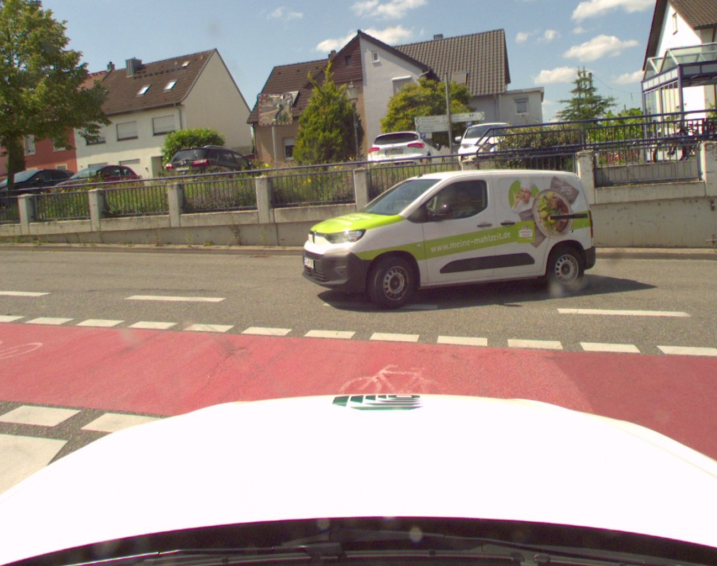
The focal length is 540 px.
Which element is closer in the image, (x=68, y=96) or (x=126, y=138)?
(x=68, y=96)

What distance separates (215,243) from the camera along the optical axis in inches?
553

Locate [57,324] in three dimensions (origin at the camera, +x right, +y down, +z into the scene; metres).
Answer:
(-3.49, 0.45, 6.47)

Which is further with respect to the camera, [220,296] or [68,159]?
[68,159]

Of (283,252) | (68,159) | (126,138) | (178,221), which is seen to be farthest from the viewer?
(68,159)

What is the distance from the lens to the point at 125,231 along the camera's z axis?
580 inches

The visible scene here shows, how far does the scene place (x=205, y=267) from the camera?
11.0 meters

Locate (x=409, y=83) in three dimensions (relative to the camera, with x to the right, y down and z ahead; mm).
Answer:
(2681, -10402, 27039)

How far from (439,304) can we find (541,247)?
1.85 meters

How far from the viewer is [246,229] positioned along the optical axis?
1379 cm

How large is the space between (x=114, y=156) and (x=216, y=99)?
921cm

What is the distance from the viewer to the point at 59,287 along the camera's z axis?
29.7ft

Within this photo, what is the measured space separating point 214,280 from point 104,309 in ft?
7.77

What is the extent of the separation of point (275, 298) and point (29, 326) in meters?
2.96

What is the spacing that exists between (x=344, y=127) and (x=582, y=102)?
31.8 metres

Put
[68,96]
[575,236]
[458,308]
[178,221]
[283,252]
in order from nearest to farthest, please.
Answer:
[458,308]
[575,236]
[283,252]
[178,221]
[68,96]

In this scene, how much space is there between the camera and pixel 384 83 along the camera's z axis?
31.8 metres

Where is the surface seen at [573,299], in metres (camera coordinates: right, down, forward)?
(2.95, 0.20, 7.42)

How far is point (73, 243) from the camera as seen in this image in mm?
15216

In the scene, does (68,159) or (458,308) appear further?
(68,159)

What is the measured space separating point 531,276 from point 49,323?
20.8 feet

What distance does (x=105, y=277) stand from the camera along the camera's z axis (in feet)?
33.2

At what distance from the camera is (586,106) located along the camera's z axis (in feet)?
163
